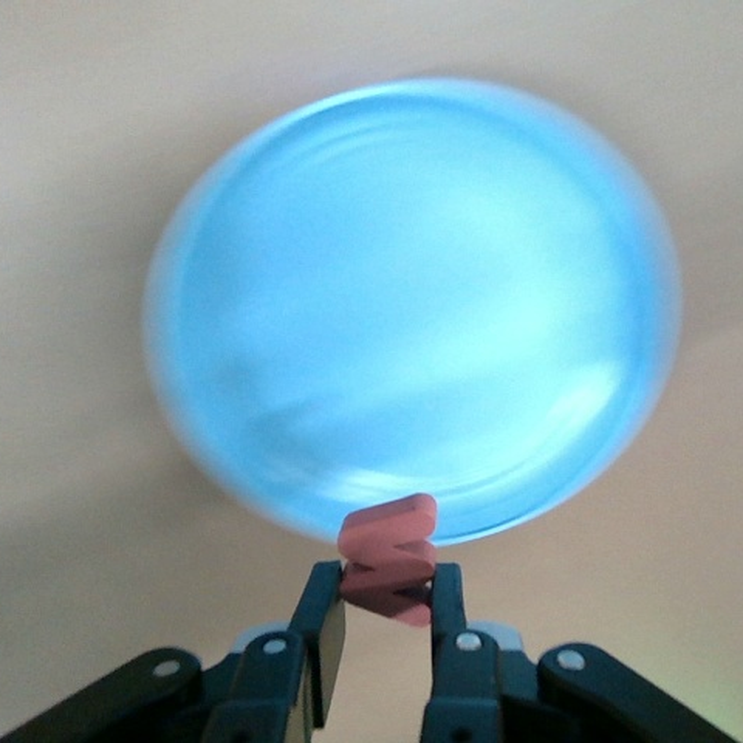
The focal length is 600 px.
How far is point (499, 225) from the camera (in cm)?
23.3
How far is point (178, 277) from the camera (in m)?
0.219
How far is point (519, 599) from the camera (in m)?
0.339
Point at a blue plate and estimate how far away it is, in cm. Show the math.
Location: (414, 293)
Edge pixels: (147, 311), (677, 311)
Span in the image = 677 - 147 = 530 px
Physical span: about 22.4 cm
Distance from the camera = focal length * physical span / span in the image = 600 * 22.4 / 530 = 25.4 cm
